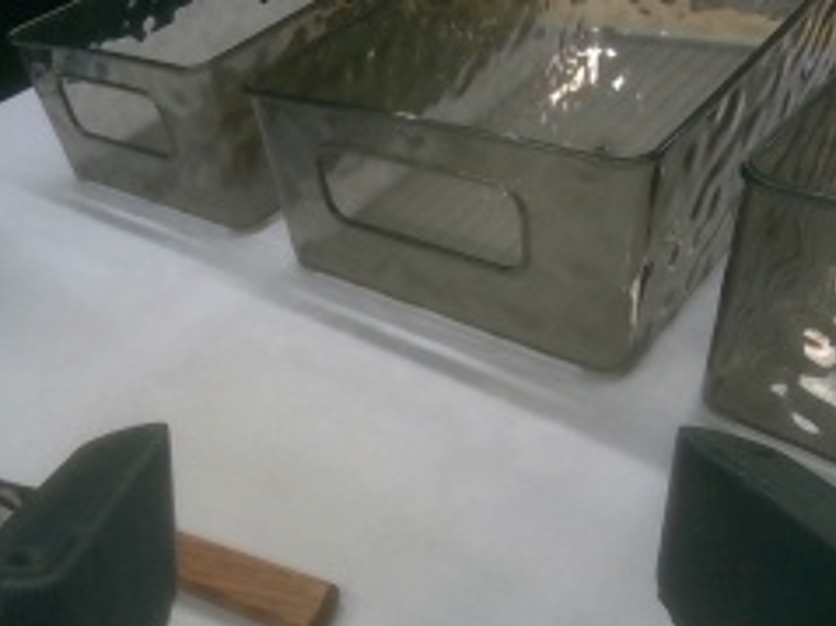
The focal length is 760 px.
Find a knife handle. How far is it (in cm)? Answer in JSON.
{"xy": [271, 592], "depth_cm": 20.0}
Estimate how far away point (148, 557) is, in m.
0.088
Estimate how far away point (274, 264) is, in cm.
32.8
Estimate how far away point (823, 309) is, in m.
0.179
